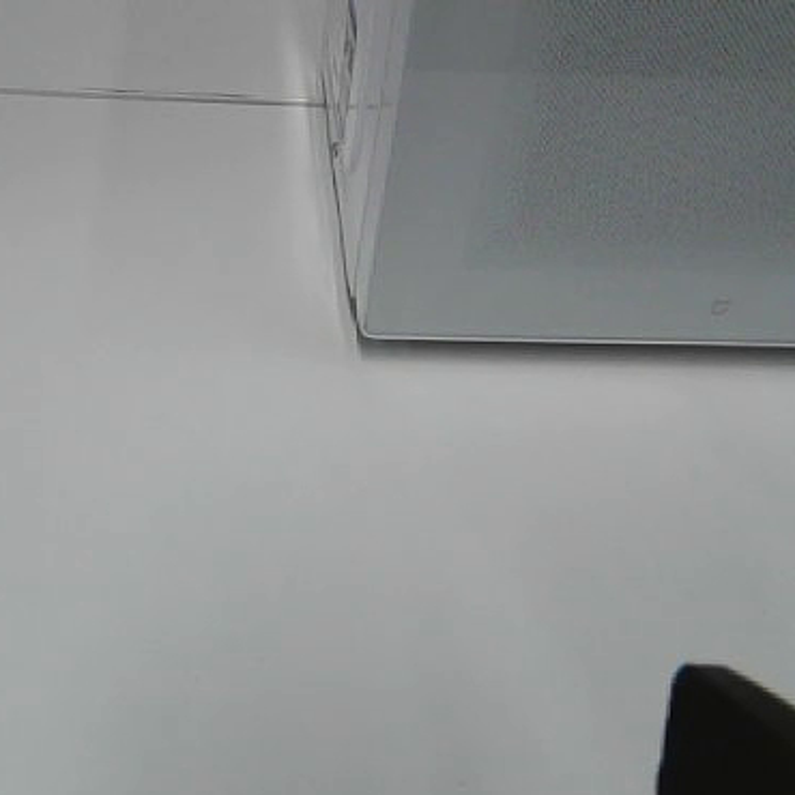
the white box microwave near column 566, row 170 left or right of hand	right
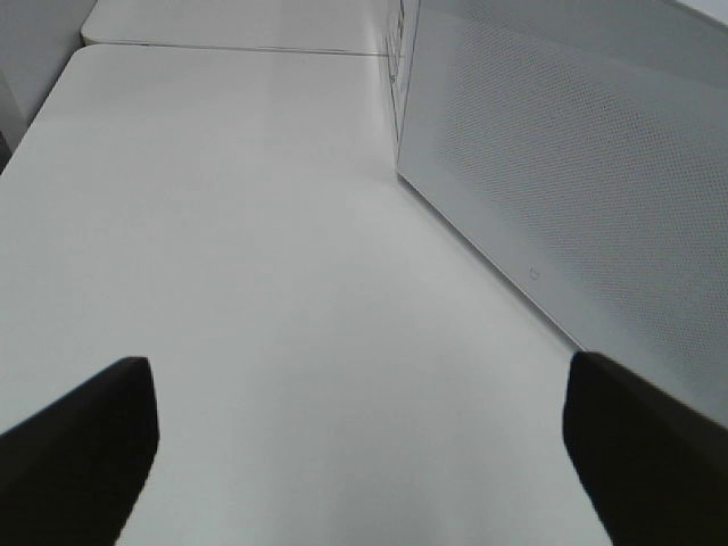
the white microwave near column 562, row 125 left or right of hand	right
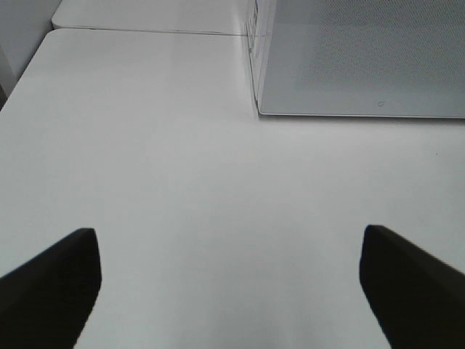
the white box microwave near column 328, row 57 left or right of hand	right
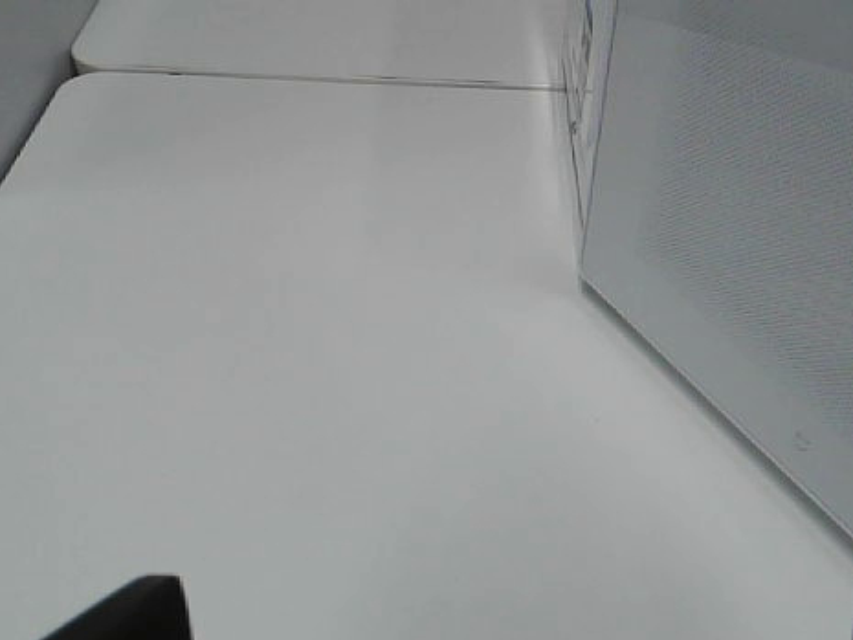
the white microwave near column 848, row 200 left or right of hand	right
